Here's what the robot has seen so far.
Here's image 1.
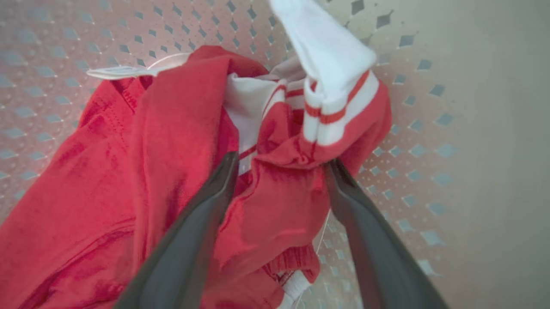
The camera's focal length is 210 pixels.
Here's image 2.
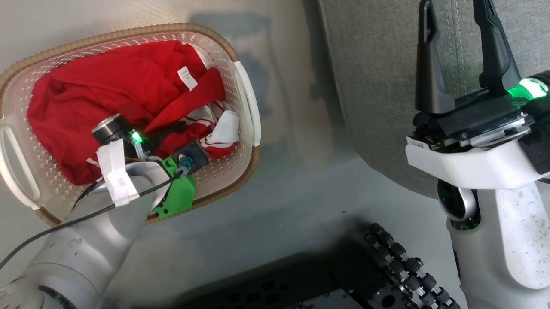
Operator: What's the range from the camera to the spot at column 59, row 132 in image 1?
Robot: 0.122 m
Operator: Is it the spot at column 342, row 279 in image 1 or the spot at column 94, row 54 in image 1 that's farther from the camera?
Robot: The spot at column 342, row 279 in image 1
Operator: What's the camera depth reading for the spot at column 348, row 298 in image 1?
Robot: 0.138 m
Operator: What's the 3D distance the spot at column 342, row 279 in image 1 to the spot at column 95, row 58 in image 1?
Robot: 0.217 m
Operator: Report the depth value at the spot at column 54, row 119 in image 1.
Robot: 0.115 m
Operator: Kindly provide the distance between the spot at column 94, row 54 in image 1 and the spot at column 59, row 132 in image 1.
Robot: 0.052 m
